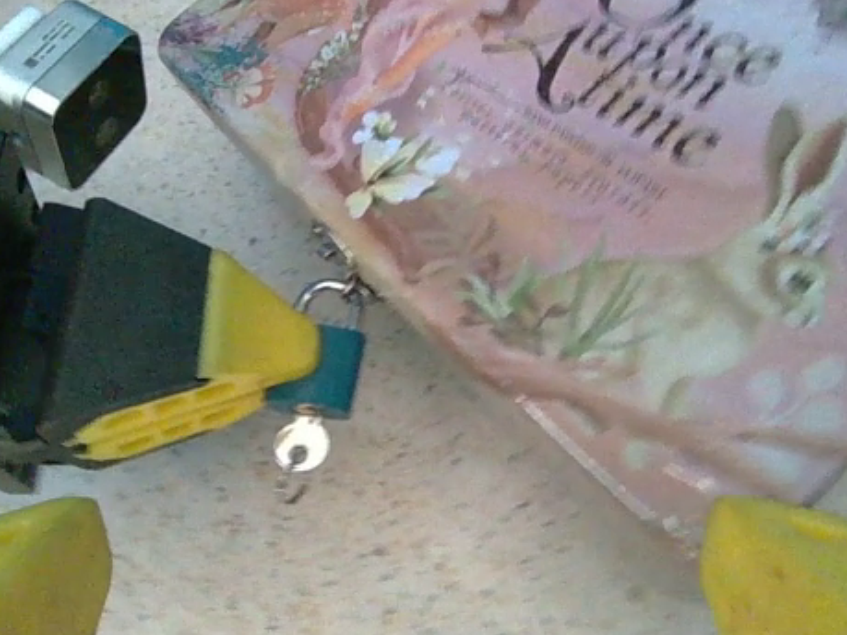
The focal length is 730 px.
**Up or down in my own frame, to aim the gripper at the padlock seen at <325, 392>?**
down

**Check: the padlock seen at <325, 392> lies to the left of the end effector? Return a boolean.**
true

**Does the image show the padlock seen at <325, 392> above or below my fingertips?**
above

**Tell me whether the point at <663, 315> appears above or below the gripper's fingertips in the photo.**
above

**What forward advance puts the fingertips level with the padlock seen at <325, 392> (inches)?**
3.8

